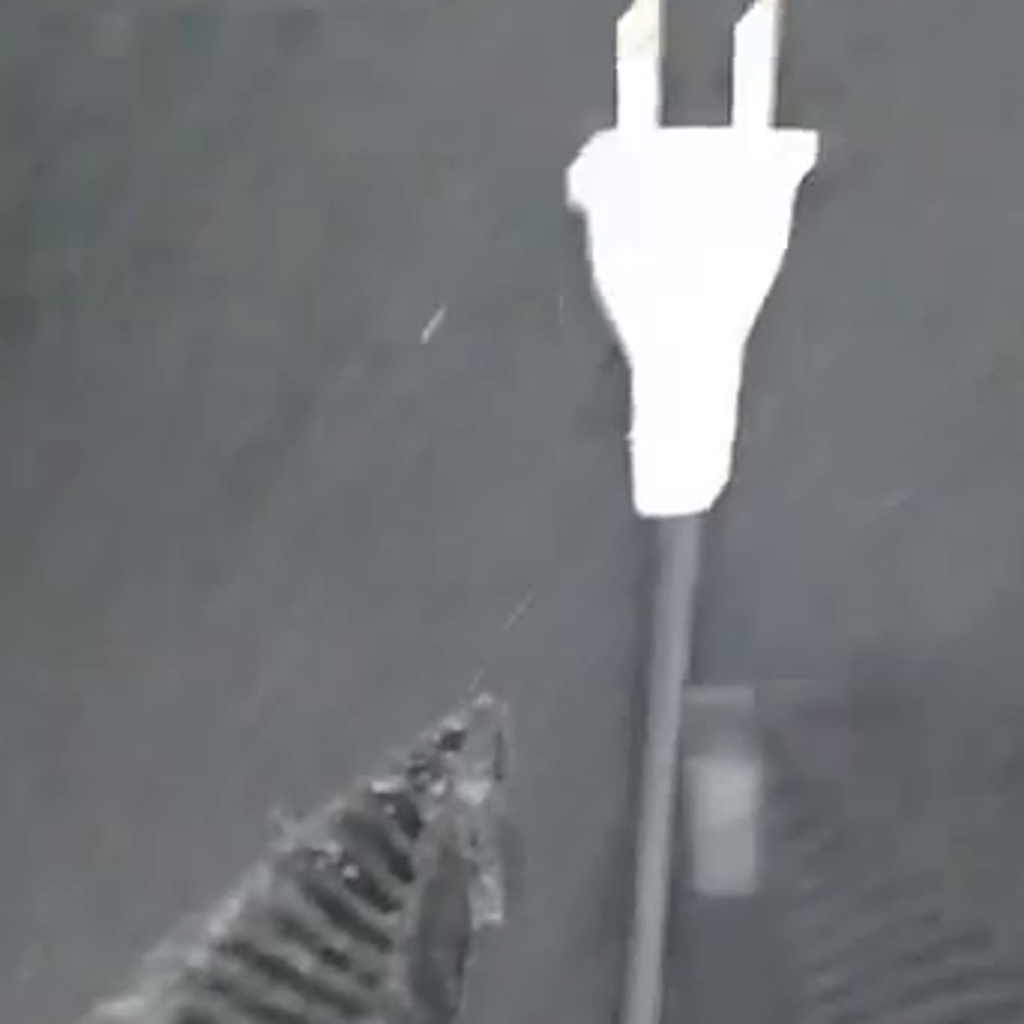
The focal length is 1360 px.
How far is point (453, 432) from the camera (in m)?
0.16
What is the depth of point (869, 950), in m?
0.09
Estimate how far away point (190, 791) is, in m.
0.16
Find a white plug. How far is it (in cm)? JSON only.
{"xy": [690, 208], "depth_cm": 14.6}
